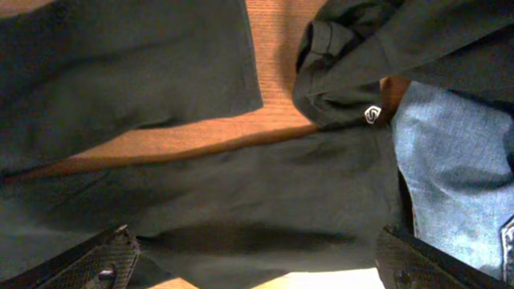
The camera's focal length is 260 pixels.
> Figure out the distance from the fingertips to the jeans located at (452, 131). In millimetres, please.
Around 199 millimetres to the jeans.
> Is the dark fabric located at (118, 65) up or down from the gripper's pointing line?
For pointing at the dark fabric located at (118, 65), the required vertical shift in the gripper's own frame is up.
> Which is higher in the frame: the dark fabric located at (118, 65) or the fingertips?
In the frame, the dark fabric located at (118, 65) appears higher than the fingertips.
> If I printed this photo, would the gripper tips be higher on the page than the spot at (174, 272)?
Yes.
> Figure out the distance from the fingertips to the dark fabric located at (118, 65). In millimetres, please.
Around 248 millimetres to the dark fabric located at (118, 65).
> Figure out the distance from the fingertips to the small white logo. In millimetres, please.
Around 195 millimetres to the small white logo.
